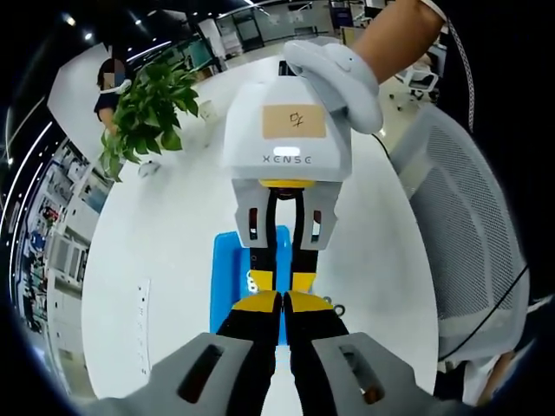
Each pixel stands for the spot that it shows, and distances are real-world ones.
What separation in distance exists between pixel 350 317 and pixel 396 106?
88.03 inches

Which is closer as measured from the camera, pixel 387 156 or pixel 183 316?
pixel 183 316

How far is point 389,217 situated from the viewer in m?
0.282

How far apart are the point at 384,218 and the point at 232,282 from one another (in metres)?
0.283

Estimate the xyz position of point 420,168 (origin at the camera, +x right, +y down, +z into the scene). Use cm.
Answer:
(30.3, -8.7, 30.9)

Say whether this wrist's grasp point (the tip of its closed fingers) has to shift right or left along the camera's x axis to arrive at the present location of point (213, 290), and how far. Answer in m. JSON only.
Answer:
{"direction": "left", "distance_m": 0.103}

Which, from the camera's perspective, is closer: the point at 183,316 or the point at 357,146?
the point at 183,316

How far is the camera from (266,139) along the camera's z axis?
6.9 centimetres

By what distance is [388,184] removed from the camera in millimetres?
314

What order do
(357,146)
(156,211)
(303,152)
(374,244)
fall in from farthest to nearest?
(156,211) > (357,146) > (374,244) > (303,152)

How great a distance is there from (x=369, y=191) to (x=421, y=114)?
0.191 meters

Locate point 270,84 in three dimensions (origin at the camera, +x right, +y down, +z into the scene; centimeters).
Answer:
(-0.5, -5.7, 7.0)

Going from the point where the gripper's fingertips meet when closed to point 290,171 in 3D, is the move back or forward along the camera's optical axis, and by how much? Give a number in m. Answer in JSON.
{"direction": "back", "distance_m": 0.043}

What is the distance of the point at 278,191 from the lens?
144 millimetres

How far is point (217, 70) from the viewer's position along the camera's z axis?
1257mm

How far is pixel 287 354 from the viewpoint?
210 mm

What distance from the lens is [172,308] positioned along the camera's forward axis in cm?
28.4

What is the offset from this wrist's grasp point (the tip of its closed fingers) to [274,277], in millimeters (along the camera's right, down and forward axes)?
(-10, 3, 40)

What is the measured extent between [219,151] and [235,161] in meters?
0.480

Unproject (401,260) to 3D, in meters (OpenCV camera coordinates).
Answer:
(0.192, 0.083, 0.241)

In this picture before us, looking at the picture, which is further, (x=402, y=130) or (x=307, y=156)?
(x=402, y=130)

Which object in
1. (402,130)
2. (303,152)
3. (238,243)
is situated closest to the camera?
(303,152)

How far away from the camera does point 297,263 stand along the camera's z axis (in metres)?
0.151

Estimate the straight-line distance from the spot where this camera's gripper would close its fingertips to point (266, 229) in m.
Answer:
0.056

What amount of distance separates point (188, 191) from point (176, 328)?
34.1 centimetres

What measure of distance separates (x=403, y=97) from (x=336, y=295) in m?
2.516

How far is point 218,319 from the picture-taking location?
0.223 meters
